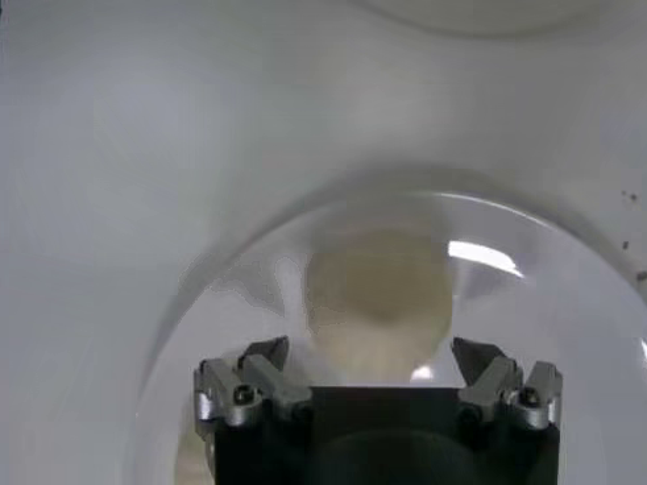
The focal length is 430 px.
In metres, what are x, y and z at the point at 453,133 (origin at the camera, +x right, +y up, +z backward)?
(0.083, 0.069, -0.269)

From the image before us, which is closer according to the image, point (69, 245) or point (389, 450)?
point (389, 450)

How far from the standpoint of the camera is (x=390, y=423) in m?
0.14

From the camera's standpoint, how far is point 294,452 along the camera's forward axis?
13.2 centimetres

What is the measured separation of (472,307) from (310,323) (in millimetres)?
97

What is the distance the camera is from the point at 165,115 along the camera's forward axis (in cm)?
28.0

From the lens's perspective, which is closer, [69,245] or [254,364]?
[254,364]

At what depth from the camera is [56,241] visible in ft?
0.91

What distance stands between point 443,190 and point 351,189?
2.27 inches

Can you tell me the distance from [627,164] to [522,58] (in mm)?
96

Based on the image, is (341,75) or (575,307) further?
(341,75)

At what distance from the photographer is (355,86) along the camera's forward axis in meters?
0.28

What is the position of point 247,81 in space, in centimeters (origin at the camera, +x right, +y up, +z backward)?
(-4.8, 10.3, -27.9)

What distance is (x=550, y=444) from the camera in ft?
0.45

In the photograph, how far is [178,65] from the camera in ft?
0.93

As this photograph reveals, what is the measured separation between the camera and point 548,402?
14.5cm

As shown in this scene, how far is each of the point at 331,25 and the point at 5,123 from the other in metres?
0.22

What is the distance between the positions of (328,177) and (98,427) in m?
0.20

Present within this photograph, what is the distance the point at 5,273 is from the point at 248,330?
156 mm

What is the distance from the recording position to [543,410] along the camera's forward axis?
0.14 metres

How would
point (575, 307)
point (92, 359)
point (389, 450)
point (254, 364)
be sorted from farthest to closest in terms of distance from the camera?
point (92, 359) → point (575, 307) → point (254, 364) → point (389, 450)

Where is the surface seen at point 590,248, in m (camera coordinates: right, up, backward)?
(0.168, -0.004, -0.258)

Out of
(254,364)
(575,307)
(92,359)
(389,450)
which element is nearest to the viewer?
(389,450)
